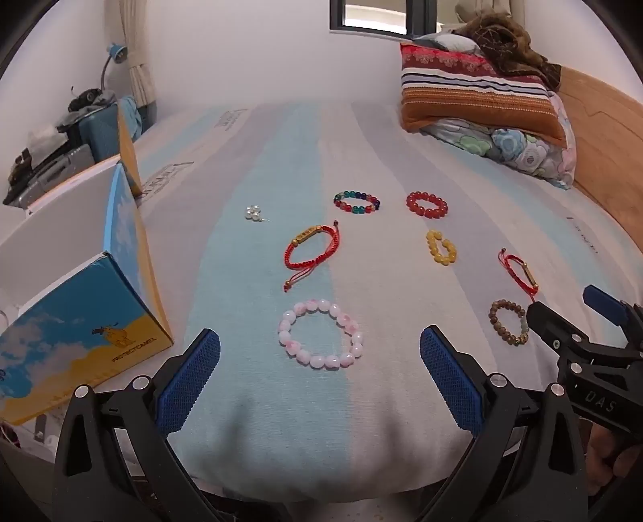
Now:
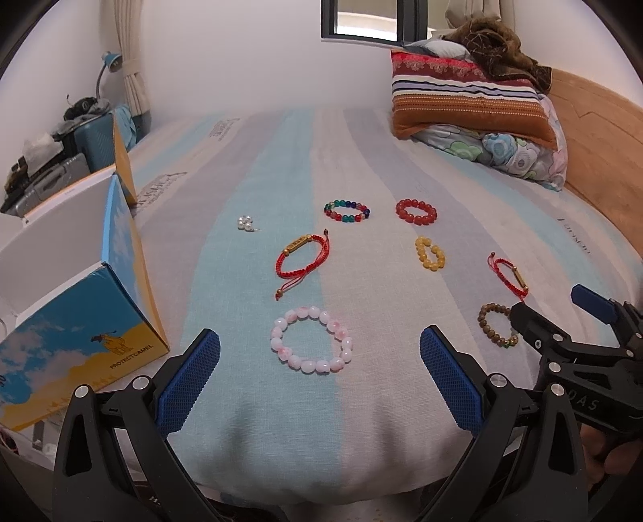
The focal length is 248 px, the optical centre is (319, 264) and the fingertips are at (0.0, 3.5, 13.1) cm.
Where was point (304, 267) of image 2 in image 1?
[313, 258]
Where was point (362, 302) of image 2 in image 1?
[373, 295]
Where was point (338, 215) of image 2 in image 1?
[348, 206]
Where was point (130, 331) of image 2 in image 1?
[132, 323]
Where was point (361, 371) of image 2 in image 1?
[371, 368]
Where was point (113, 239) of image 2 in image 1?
[116, 228]
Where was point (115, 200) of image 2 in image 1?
[119, 189]
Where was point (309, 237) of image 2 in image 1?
[319, 227]
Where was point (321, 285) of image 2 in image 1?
[331, 277]
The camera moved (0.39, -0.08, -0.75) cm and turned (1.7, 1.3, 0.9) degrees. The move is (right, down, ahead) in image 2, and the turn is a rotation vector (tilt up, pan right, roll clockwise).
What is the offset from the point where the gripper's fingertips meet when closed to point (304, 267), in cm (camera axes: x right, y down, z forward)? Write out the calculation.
Same point in image 1: (313, 258)
Lens distortion: small
Corrected for the turn = (313, 258) rotated by (-1.7, -1.3, -0.9) degrees = (307, 265)
Disparity in x = 307 - 304 = 3 px, too small to triangulate
Depth ~ 28.0 cm
Right of the camera = (x - centre x) * depth / focal length = (304 - 319) * 28.0 / 248 = -1.7 cm
Down from the camera = (y - centre y) * depth / focal length = (267 - 264) * 28.0 / 248 = 0.3 cm
From the fingertips = (right, down, depth) - fingertips = (-1.7, 0.3, 28.0) - (0.0, 3.5, 13.1) = (-1.7, -3.2, 14.9) cm
Between the fingers? no
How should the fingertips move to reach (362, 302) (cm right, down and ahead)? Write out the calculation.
Same point in image 1: (373, 295)
Lens distortion: small
Corrected for the turn = (373, 295) rotated by (-1.7, -1.3, -0.9) degrees = (368, 302)
Disparity in x = 368 - 362 = 6 px, too small to triangulate
Depth ~ 24.6 cm
Right of the camera = (x - centre x) * depth / focal length = (362 - 319) * 24.6 / 248 = 4.3 cm
Down from the camera = (y - centre y) * depth / focal length = (302 - 264) * 24.6 / 248 = 3.8 cm
From the fingertips = (right, down, depth) - fingertips = (4.3, 3.8, 24.6) - (0.0, 3.5, 13.1) = (4.3, 0.3, 11.5) cm
Between the fingers? no
